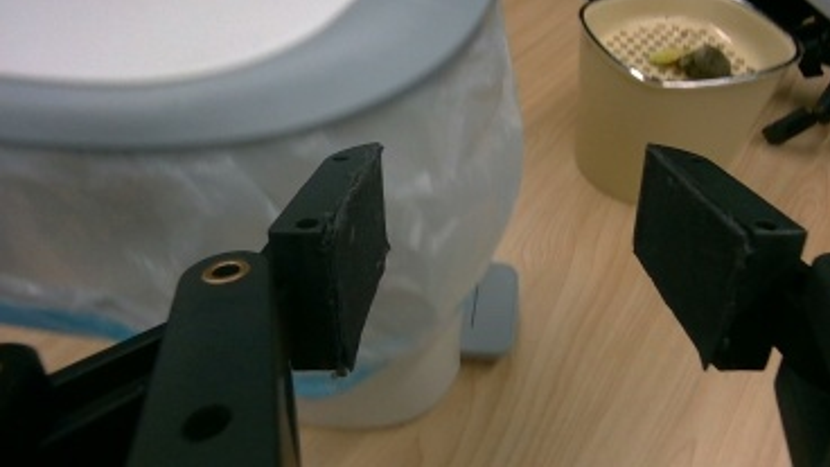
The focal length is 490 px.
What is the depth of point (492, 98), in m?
0.167
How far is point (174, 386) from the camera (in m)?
0.054
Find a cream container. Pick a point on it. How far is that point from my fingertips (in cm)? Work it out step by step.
Where the fingertips would meet: at (521, 205), depth ≈ 11.2 cm
Cream container: at (664, 93), depth ≈ 33.1 cm
Forward = object depth - fingertip depth = 33.1 - 11.2 = 21.9 cm
Right of the fingertips ≈ 11.6 cm
Down from the fingertips ≈ -7.2 cm
Straight-line distance = sqrt(forward^2 + right^2 + down^2) = sqrt(21.9^2 + 11.6^2 + (-7.2)^2) = 25.8 cm
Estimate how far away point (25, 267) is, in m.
0.148
